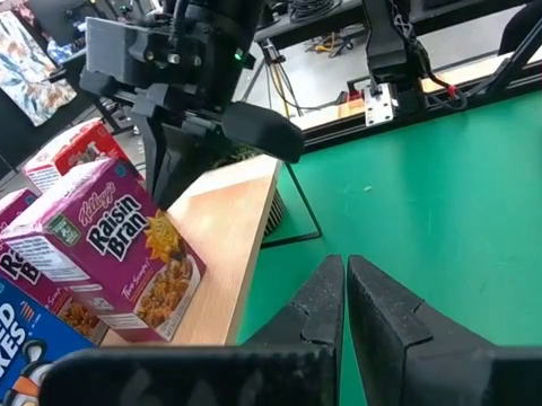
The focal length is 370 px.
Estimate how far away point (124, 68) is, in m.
0.218
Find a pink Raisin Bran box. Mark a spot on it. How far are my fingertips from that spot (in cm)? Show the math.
Where the fingertips would meet: pixel (345, 270), depth ≈ 11.0 cm
Pink Raisin Bran box: pixel (94, 232), depth ≈ 22.2 cm
Forward = object depth - fingertip depth = 22.2 - 11.0 = 11.2 cm
Right of the fingertips ≈ -14.3 cm
Down from the fingertips ≈ -0.3 cm
Distance = √(forward² + right² + down²) = √(11.2² + (-14.3)² + (-0.3)²) = 18.2 cm
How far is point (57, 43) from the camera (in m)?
3.389
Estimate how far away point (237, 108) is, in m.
0.242
